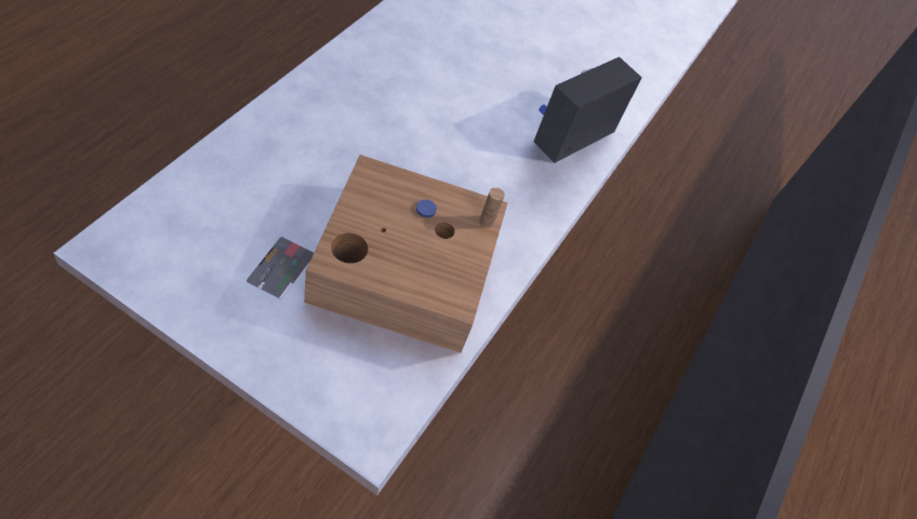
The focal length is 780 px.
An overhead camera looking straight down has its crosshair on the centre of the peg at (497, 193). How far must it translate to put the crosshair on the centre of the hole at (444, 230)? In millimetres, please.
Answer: Around 62 mm
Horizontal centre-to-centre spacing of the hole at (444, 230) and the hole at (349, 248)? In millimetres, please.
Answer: Around 130 mm
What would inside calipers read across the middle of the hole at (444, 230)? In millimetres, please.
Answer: Around 27 mm
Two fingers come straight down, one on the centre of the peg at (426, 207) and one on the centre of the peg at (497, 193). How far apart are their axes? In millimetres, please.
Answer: Around 84 mm
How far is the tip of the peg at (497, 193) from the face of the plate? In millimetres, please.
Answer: Around 61 mm
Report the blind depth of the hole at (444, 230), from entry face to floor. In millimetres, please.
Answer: Around 19 mm
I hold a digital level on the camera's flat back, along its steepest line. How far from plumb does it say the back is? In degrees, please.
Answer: Around 54°
